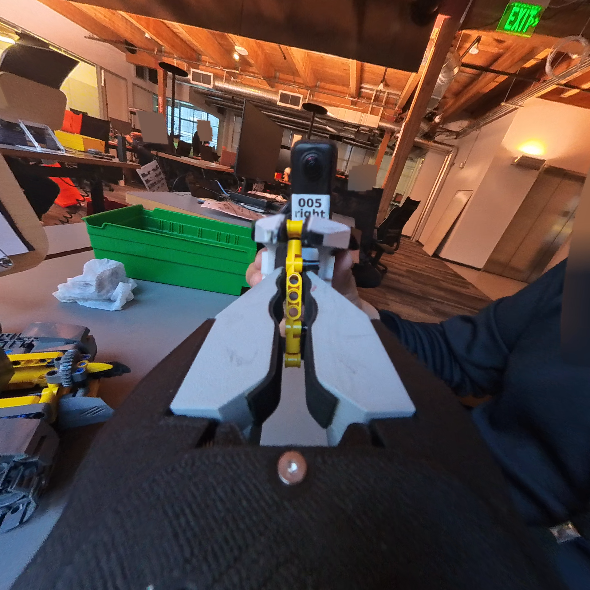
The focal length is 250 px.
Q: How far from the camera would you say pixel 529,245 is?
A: approx. 4.682 m
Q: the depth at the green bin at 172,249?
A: approx. 0.452 m
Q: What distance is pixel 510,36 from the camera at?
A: approx. 2.877 m
